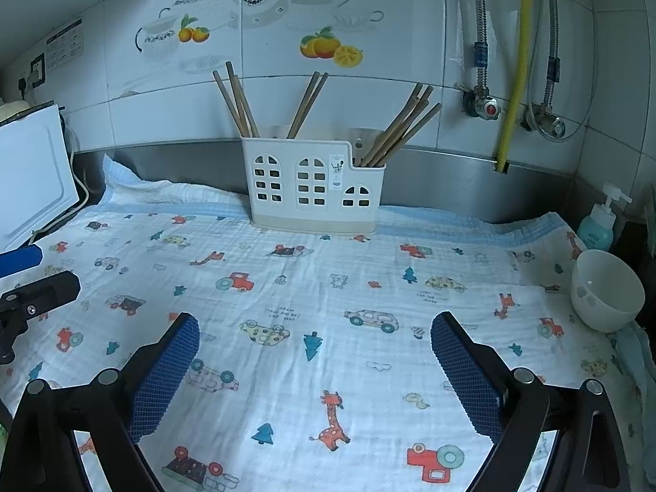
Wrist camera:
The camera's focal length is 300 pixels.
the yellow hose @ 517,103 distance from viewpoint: 36 centimeters
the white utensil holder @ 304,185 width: 19 centimeters
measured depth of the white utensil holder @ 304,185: 39 centimeters
